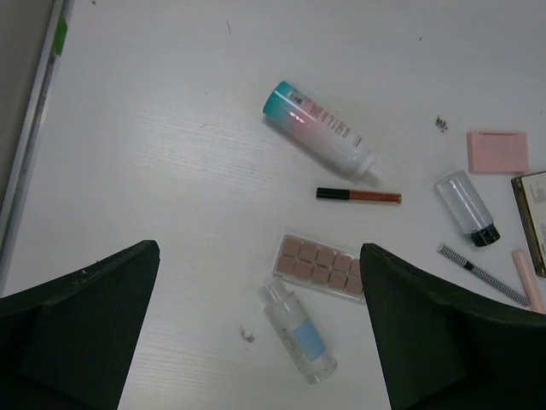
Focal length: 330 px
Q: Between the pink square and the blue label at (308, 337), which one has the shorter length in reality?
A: blue label
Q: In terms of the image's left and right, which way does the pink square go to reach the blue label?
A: left
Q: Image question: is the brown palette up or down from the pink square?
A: down
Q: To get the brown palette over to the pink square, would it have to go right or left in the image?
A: right
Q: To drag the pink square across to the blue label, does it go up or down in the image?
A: down
